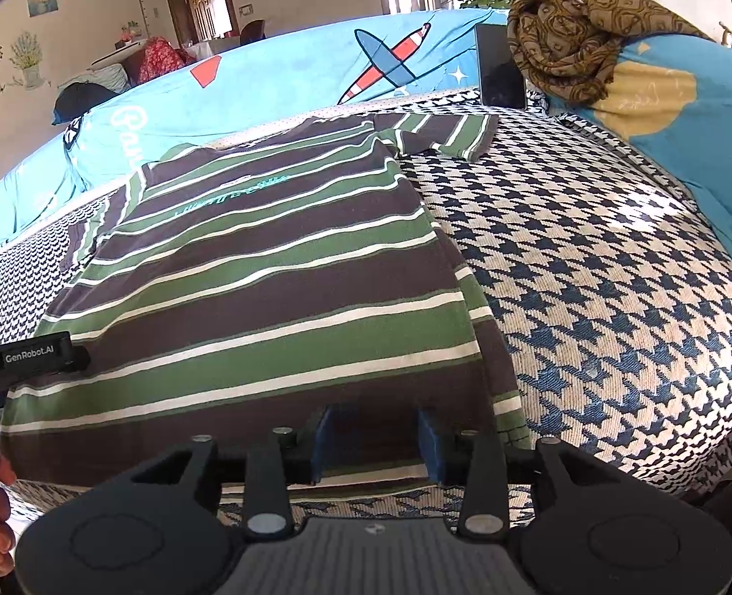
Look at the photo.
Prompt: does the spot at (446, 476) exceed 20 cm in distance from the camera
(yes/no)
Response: no

